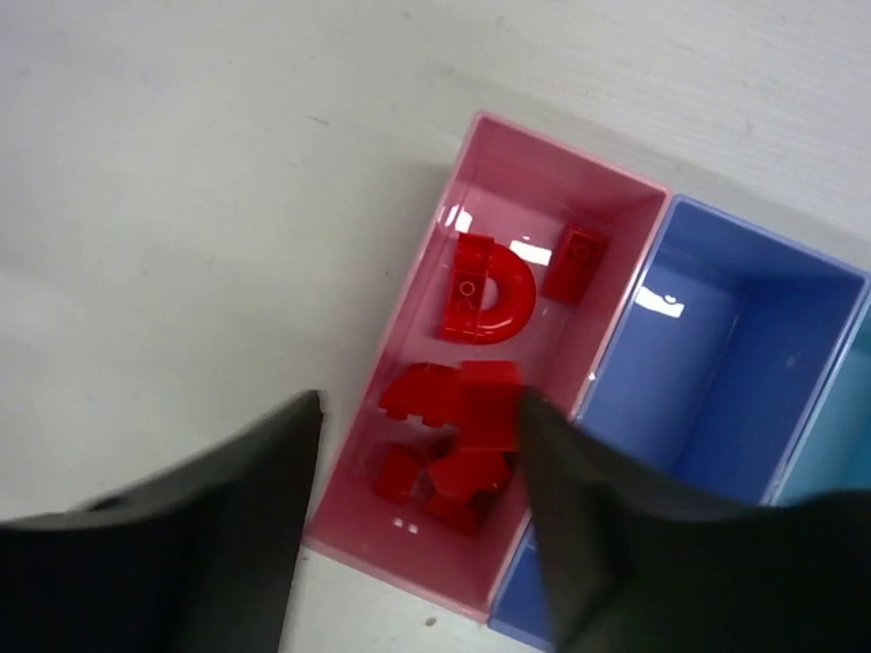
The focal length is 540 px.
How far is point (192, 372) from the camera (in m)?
0.27
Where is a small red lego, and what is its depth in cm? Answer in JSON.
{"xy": [579, 252], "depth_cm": 23.8}
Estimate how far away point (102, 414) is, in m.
0.27
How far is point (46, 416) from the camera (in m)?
0.27
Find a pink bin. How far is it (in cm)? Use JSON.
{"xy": [519, 187], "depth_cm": 24.0}
